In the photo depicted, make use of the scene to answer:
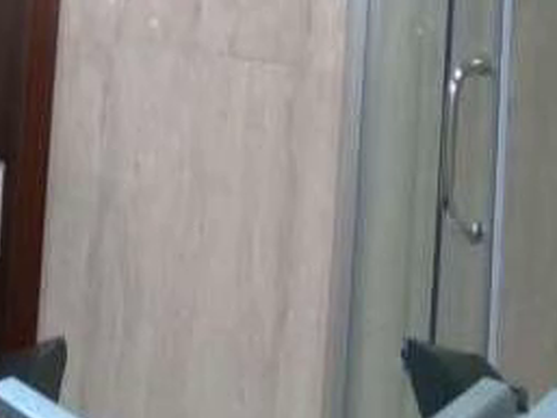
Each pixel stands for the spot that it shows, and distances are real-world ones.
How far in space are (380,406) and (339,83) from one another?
39.4cm

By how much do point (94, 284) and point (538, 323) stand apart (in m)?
0.741

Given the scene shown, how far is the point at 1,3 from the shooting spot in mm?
1187

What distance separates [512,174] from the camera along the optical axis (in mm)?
1217

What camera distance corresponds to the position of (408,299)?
1158 millimetres

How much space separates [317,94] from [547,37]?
39.3 centimetres

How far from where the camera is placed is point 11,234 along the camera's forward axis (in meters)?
1.088

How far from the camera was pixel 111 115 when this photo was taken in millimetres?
1133

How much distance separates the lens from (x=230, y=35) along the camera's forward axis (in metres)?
1.161

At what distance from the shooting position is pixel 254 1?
1166 mm

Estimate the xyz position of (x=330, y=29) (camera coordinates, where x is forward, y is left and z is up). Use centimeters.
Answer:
(118.7, -8.4, 22.9)

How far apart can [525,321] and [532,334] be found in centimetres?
2.0

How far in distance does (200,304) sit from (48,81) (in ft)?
1.209

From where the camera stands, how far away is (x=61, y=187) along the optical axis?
1122 millimetres

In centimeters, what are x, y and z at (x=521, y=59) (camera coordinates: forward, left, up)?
(121.2, -40.1, 19.0)

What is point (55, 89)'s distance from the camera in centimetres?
111.7

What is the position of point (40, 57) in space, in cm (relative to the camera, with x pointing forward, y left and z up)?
(109.3, 38.7, 18.4)

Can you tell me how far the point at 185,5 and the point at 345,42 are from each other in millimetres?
273
